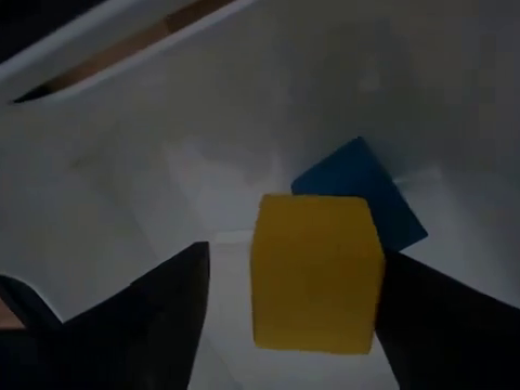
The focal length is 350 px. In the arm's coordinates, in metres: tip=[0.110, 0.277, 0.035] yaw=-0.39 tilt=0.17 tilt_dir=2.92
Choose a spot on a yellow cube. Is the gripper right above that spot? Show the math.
Yellow cube: pixel (314, 271)
Spot straight below the gripper: (288, 259)
Error right in the picture: about 0.008 m
Error up in the picture: about 0.012 m, ignoring height (the point only appears below the landing spot because of the viewpoint)
Picture right, in the arm's axes = (cos(yaw), sin(yaw)) = (cos(-0.39), sin(-0.39)) = (0.925, -0.380)
Picture up, in the arm's axes = (-sin(yaw), cos(yaw)) = (0.380, 0.925)
Move = error right * picture right + error up * picture up = 0.008 * (0.925, -0.380) + 0.012 * (0.380, 0.925) = (0.012, 0.008) m
New position = tip + move = (0.110, 0.277) + (0.012, 0.008) = (0.122, 0.285) m
Length of the move = sqrt(0.012^2 + 0.008^2) = 0.014 m
Lined up (within 0.02 m)? 0.014 < 0.02, so yes
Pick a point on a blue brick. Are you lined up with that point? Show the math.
Blue brick: pixel (374, 186)
Spot straight below the gripper: (288, 259)
Error right in the picture: about 0.026 m
Error up in the picture: about 0.021 m
Picture right, in the arm's axes = (cos(yaw), sin(yaw)) = (cos(-0.39), sin(-0.39)) = (0.925, -0.380)
Picture up, in the arm's axes = (-sin(yaw), cos(yaw)) = (0.380, 0.925)
Move = error right * picture right + error up * picture up = 0.026 * (0.925, -0.380) + 0.021 * (0.380, 0.925) = (0.032, 0.010) m
New position = tip + move = (0.110, 0.277) + (0.032, 0.010) = (0.142, 0.287) m
Length of the move = sqrt(0.032^2 + 0.010^2) = 0.034 m
Lined up (within 0.02 m)? 0.034 >= 0.02, so no
